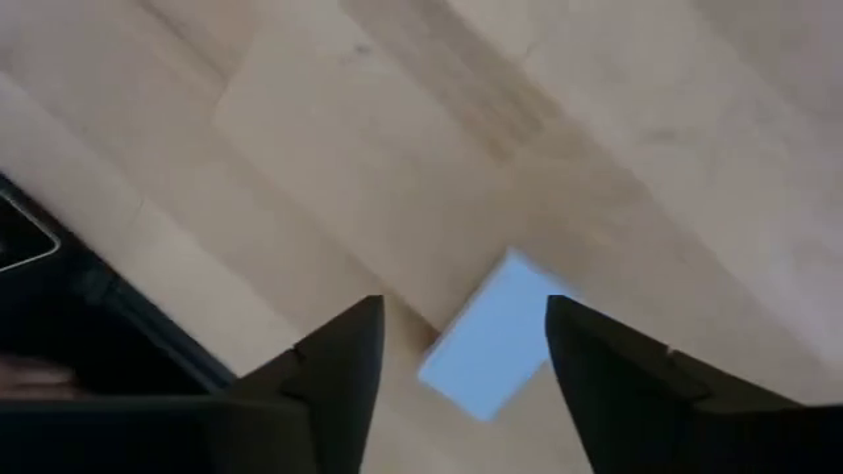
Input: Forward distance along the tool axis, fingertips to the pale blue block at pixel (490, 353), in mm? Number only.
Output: 36
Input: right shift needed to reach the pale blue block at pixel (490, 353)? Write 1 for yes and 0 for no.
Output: 1
